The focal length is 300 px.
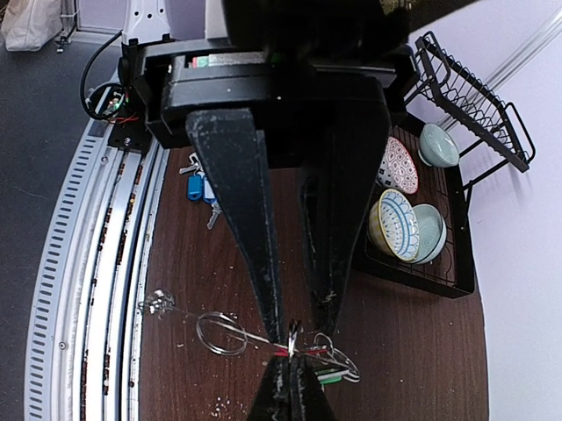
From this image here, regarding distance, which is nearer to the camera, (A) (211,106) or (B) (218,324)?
(A) (211,106)

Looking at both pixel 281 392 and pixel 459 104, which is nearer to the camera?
pixel 281 392

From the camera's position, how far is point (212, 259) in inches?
15.94

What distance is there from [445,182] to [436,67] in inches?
11.68

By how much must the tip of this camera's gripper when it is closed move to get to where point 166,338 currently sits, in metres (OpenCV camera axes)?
(-0.152, 0.113, 0.243)

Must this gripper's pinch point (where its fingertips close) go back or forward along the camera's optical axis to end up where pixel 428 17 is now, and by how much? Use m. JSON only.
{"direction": "back", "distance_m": 0.046}

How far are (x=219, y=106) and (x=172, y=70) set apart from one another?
2.0 cm

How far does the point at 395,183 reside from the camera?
49.9cm

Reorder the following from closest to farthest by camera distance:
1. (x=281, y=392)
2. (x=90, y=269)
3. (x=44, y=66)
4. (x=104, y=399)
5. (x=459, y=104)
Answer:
(x=281, y=392) → (x=104, y=399) → (x=90, y=269) → (x=44, y=66) → (x=459, y=104)

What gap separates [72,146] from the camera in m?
0.381

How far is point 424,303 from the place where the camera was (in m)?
0.512

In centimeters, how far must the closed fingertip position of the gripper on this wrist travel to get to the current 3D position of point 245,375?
31.4

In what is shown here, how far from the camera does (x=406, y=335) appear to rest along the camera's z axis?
46.8cm

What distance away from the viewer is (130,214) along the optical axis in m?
0.383

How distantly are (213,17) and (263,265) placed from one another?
8.3 cm

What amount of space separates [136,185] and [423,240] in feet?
1.577

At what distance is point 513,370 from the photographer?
0.451 meters

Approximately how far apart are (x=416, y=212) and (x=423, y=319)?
205 mm

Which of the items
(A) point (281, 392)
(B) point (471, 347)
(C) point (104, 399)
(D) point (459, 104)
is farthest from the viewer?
(D) point (459, 104)

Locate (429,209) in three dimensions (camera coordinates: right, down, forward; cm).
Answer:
(25.9, 0.3, 49.0)

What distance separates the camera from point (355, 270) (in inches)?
19.10

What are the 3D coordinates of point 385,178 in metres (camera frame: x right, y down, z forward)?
(0.179, -0.051, 0.504)

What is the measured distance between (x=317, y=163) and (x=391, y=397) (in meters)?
0.486

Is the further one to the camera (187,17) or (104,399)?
(187,17)

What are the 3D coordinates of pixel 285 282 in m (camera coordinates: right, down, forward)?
(0.002, 0.111, 0.430)

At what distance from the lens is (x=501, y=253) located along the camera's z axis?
1.851 feet

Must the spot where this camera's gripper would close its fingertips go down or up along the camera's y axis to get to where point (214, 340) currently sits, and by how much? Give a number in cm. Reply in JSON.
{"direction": "down", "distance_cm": 12.0}
